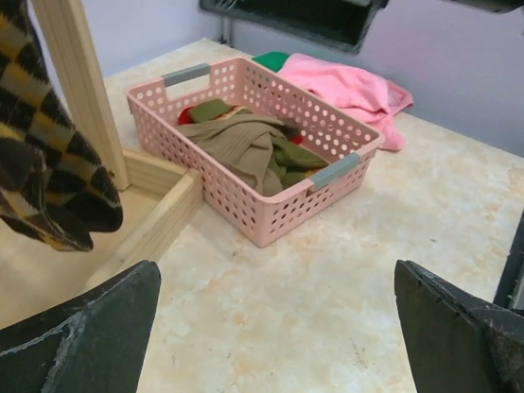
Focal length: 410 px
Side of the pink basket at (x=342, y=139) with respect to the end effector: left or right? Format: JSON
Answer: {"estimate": "right"}
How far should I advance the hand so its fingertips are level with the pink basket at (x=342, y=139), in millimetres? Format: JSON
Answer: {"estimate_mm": 367}
